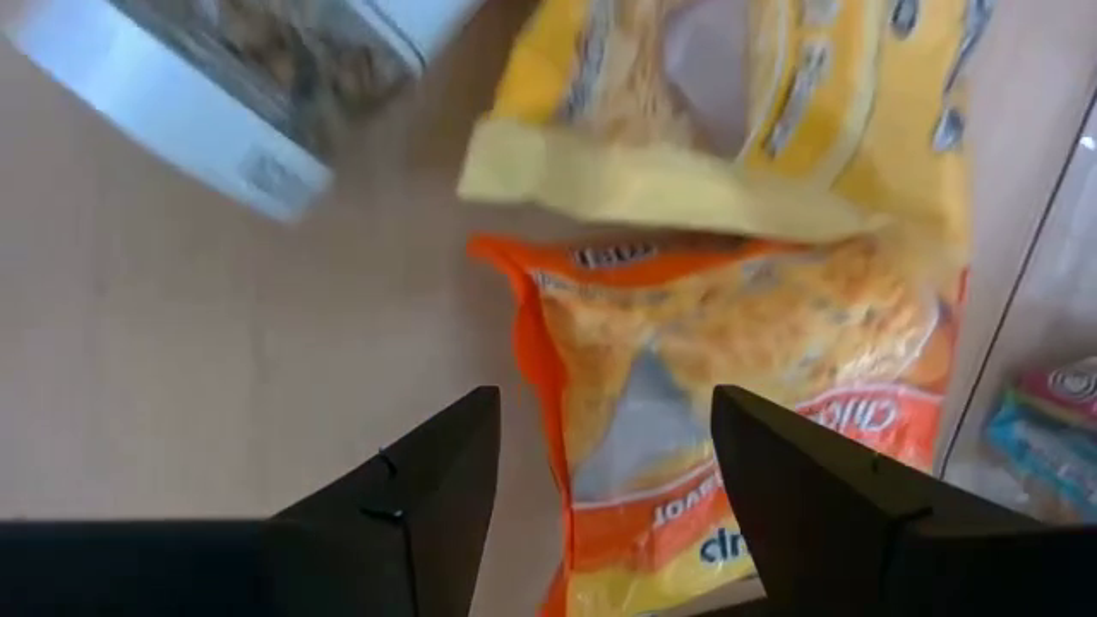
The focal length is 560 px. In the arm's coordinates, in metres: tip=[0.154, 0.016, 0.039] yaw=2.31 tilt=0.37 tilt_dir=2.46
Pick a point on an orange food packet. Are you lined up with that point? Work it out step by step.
Orange food packet: pixel (813, 324)
Spot straight below the gripper: (588, 390)
Error right in the image ≈ 0.053 m
Error up in the image ≈ 0.010 m
Image right, in the arm's axes = (cos(yaw), sin(yaw)) = (cos(2.31), sin(2.31)) = (-0.674, 0.739)
Image up, in the arm's axes = (-sin(yaw), cos(yaw)) = (-0.739, -0.674)
Move = error right * image right + error up * image up = 0.053 * (-0.674, 0.739) + 0.010 * (-0.739, -0.674) = (-0.043, 0.032) m
Target = tip + move = (0.154, 0.016) + (-0.043, 0.032) = (0.111, 0.048) m
Length of the move = sqrt((-0.043)^2 + 0.032^2) = 0.054 m
Lined up (within 0.02 m)? 0.054 >= 0.02, so no
